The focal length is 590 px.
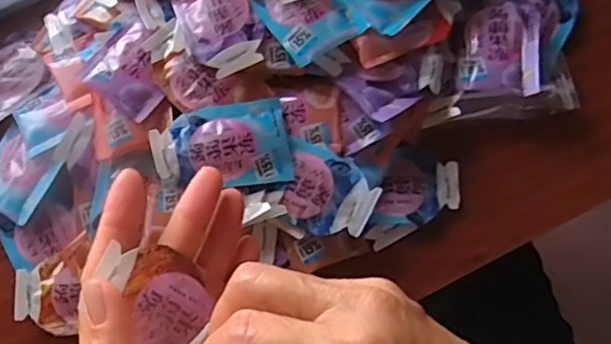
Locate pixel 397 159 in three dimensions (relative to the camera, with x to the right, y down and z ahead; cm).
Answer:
(5.3, -0.7, 36.5)

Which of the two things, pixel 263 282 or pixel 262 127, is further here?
pixel 262 127

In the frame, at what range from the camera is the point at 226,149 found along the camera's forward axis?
1.088ft

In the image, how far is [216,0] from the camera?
344 mm

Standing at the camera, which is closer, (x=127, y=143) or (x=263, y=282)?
(x=263, y=282)

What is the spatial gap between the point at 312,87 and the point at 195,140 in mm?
77

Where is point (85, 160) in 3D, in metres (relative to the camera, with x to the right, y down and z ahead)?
(-0.130, -0.007, 0.331)

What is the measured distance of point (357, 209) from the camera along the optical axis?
13.32 inches

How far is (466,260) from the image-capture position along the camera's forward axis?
0.37 metres

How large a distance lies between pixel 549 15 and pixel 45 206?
33.3 cm

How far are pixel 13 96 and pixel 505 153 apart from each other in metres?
0.31

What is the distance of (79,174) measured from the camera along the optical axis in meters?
0.33

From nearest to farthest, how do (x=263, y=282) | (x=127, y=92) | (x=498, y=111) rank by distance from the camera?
(x=263, y=282)
(x=127, y=92)
(x=498, y=111)

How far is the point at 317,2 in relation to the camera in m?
0.35

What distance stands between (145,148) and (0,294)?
0.12 m

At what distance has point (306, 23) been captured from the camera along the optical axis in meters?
0.34

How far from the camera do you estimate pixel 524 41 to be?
38.4cm

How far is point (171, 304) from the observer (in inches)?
9.31

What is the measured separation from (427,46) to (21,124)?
0.816ft

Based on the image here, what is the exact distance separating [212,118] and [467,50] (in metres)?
0.16

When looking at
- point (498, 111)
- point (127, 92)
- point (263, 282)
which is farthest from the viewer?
point (498, 111)

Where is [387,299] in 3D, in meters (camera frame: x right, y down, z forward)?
(0.029, 0.046, 0.220)

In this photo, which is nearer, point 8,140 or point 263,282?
point 263,282
